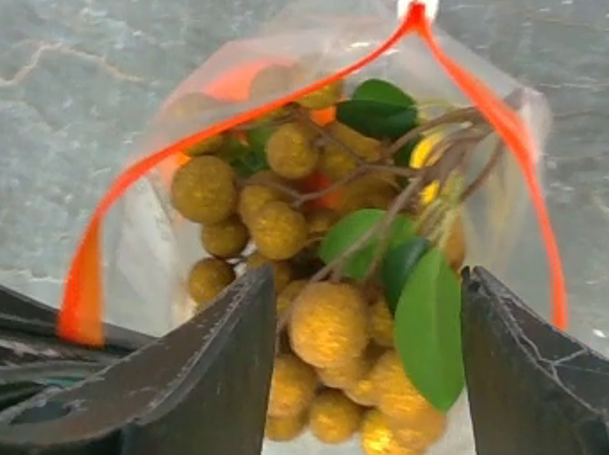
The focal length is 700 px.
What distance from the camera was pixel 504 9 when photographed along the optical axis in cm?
38.2

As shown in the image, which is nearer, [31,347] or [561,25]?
[31,347]

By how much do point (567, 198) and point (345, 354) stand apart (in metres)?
0.219

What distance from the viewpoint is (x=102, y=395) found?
8.5 cm

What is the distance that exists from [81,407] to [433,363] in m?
0.140

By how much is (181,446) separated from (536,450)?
39mm

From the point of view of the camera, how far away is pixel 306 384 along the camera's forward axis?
0.238 m

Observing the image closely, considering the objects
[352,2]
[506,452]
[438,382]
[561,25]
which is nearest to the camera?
[506,452]

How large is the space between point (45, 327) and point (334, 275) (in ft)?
0.288

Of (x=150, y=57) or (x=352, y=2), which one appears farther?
(x=150, y=57)

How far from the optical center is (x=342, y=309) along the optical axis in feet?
0.710

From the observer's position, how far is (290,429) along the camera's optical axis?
0.813 feet

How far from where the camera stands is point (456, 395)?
0.677ft

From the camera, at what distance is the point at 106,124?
470 mm

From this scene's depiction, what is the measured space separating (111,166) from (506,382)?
1.345 ft

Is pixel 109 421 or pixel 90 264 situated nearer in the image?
pixel 109 421

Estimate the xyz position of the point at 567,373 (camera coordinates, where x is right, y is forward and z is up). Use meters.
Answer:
(0.033, 0.087, -0.019)

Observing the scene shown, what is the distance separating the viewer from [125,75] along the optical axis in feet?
1.518

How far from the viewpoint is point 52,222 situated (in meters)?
0.488

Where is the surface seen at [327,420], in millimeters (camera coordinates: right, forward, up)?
(8, 245, -67)

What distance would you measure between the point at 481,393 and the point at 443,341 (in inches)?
3.44

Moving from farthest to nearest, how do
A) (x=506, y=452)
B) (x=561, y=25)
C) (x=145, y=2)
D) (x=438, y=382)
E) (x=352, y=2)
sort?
(x=145, y=2) → (x=352, y=2) → (x=561, y=25) → (x=438, y=382) → (x=506, y=452)

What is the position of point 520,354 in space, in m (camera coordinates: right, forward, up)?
(0.030, 0.094, -0.017)
